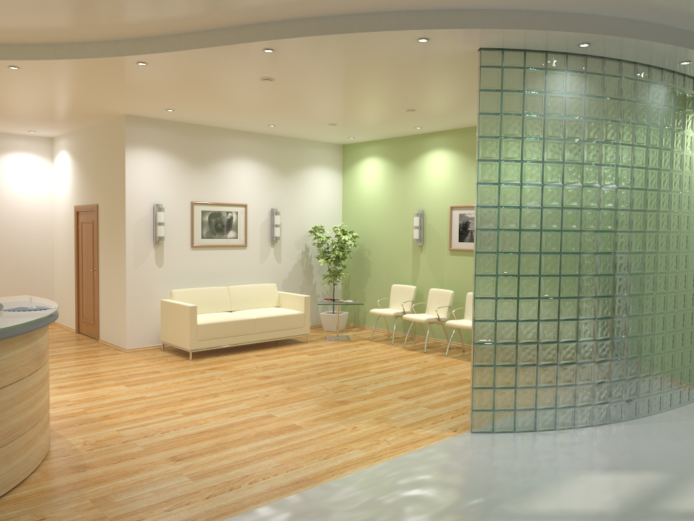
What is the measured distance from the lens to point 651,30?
489 cm

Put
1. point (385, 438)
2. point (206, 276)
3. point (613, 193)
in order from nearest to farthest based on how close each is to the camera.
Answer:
1. point (385, 438)
2. point (613, 193)
3. point (206, 276)

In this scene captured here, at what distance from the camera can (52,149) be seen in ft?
35.2

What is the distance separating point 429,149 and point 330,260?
2508mm

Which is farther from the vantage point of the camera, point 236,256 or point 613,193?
point 236,256

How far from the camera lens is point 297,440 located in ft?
16.7

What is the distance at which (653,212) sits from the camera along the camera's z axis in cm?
576

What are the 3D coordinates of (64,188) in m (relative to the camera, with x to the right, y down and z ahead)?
(-4.88, -1.24, 10.36)

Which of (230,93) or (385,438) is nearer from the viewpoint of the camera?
(385,438)

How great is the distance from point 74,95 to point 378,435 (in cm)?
538

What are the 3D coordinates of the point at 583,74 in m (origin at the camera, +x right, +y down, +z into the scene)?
(2.09, -1.64, 5.31)

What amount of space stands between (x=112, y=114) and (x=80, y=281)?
118 inches

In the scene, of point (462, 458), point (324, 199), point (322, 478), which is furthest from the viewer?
point (324, 199)

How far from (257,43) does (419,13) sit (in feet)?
4.55

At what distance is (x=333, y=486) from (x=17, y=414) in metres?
2.21

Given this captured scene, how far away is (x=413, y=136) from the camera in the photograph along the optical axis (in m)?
9.88

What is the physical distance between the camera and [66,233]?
10.3m

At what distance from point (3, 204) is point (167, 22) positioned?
6892 mm

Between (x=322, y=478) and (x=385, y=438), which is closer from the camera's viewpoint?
(x=322, y=478)

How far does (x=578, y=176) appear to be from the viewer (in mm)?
5357

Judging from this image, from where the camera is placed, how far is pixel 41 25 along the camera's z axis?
5.15 meters

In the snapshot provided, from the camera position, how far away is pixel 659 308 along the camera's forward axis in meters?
5.90

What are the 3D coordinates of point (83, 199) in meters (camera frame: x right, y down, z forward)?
(-4.24, -0.98, 9.67)
